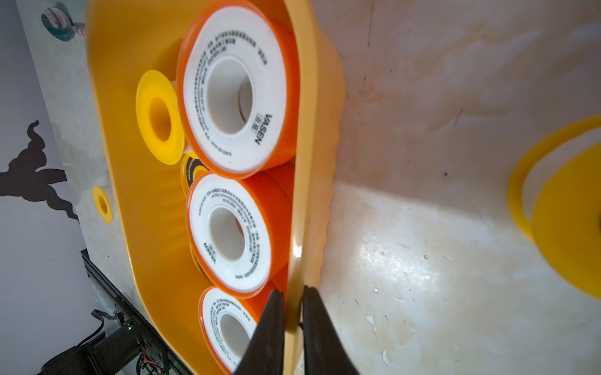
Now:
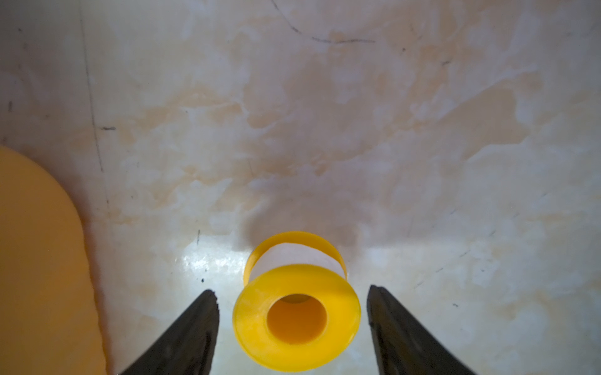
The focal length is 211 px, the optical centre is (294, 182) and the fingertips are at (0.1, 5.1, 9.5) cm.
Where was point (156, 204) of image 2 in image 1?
[416, 78]
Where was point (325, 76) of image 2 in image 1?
out of view
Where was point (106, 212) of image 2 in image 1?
[360, 89]
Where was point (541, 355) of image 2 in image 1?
out of view
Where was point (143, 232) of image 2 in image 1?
[392, 111]
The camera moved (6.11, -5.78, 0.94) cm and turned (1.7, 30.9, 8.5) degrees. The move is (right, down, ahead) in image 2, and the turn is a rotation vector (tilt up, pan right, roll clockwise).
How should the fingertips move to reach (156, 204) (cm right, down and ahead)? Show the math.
Same point in image 1: (416, 78)
Lens distortion: small
Without the rotation = (416, 78) rotated by (-1.7, -30.9, -8.5) degrees = (277, 91)
Shift in x = 277 - 156 = 121 px
Pixels from centre = 277 - 294 = -17 px
Depth = (focal length * move right - pixels from centre * move ahead) / shift = (211 * 6.11 - (-17) * 0.94) / 121 = (1289.21 - (-15.98)) / 121 = 1305.19 / 121 = 10.8 cm
Right of the camera = (x - centre x) * depth / focal length = (156 - 294) * 10.8 / 211 = -7.1 cm
Down from the camera = (y - centre y) * depth / focal length = (204 - 182) * 10.8 / 211 = 1.1 cm
Offset = (right, down, depth) - fingertips = (-7.1, 1.1, 10.8) - (0.1, 5.1, 9.5) = (-7.2, -4.0, 1.3) cm
Would the fingertips close on that exact spot? no
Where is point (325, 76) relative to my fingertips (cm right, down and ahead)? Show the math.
Same point in image 1: out of view, so can't triangulate
Estimated depth: about 9.5 cm
Right of the camera: about 1.4 cm
Down from the camera: about -4.4 cm
Offset = (right, down, depth) - fingertips = (1.4, -4.4, 9.5) - (0.1, 5.1, 9.5) = (1.3, -9.5, 0.0) cm
Would the fingertips close on that exact spot? no
